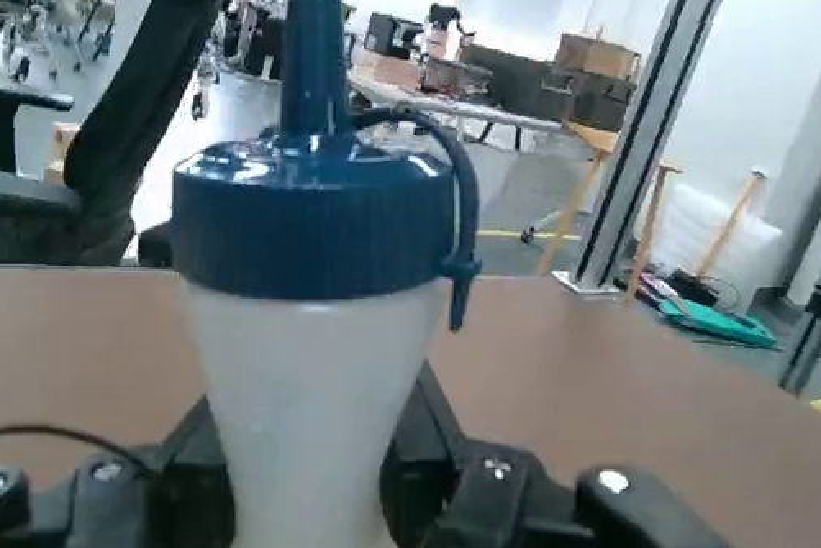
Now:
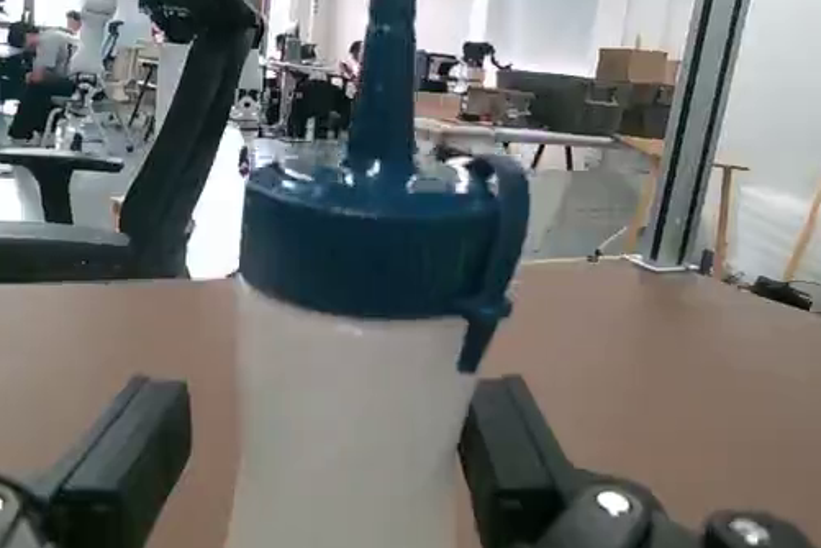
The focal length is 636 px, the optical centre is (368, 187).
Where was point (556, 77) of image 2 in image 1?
[516, 59]
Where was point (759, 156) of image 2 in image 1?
[697, 154]
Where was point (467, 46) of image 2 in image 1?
[434, 8]
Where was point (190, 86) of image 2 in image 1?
[154, 36]
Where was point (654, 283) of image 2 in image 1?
[575, 304]
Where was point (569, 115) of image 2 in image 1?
[524, 97]
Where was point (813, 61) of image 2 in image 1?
[757, 73]
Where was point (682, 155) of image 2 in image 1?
[619, 187]
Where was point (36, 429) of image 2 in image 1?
out of view
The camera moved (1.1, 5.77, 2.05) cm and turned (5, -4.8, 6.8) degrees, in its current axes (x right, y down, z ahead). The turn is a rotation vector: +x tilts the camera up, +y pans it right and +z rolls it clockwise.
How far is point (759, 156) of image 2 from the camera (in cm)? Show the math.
Same point in image 1: (697, 154)
Lens distortion: small
With the camera's turn undone = (697, 154) rotated by (-5, 4.8, -6.8) degrees = (763, 165)
Parallax in y = 165 − 156 = 9 px, too small to triangulate
Depth by eye ≈ 321.4 cm
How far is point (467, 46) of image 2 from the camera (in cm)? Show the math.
Same point in image 1: (434, 8)
Lens distortion: small
With the camera's turn undone = (434, 8) rotated by (-5, 4.8, -6.8) degrees = (468, 55)
Parallax in y = 55 − 46 = 9 px, too small to triangulate
Depth by eye ≈ 478.1 cm
